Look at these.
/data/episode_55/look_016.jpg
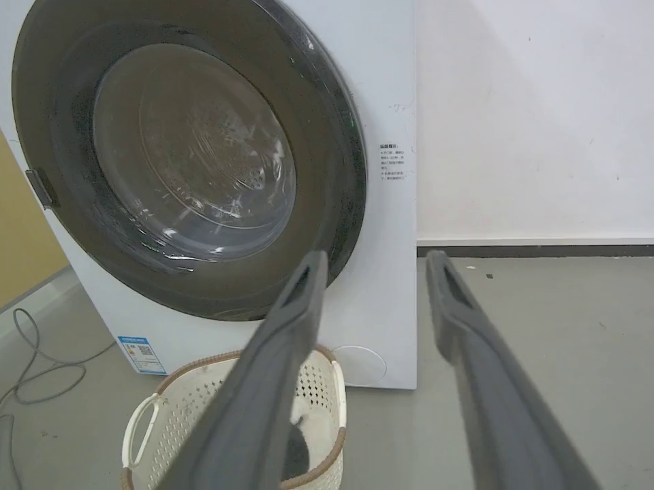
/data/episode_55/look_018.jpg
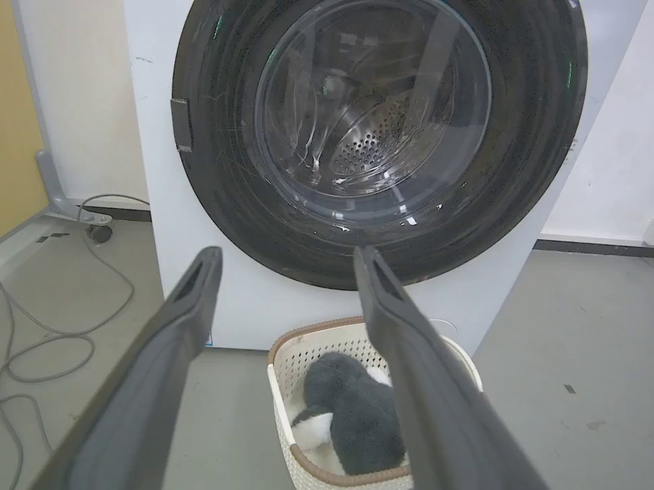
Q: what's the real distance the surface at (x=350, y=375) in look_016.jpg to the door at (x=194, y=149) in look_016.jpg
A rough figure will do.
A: 468mm
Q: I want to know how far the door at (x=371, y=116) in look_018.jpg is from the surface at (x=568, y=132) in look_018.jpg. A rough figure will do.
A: 239mm
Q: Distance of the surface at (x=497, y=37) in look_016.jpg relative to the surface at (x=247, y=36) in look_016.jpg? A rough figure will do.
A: 647mm
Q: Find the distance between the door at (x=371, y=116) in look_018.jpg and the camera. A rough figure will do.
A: 481mm
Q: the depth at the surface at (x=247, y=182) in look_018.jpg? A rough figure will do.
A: 447mm
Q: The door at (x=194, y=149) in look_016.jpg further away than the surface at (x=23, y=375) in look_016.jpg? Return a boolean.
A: false
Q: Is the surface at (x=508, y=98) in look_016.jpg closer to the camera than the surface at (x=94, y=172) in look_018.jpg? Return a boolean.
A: true
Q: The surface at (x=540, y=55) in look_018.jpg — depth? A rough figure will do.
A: 379mm
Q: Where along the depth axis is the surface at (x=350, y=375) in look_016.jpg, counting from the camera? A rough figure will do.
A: 627mm
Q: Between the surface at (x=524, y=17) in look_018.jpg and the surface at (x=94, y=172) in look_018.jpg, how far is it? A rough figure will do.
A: 1108mm
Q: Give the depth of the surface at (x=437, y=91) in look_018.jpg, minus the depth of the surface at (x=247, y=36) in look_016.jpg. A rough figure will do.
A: 100mm
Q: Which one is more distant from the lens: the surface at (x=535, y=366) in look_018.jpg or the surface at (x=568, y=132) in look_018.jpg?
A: the surface at (x=535, y=366) in look_018.jpg
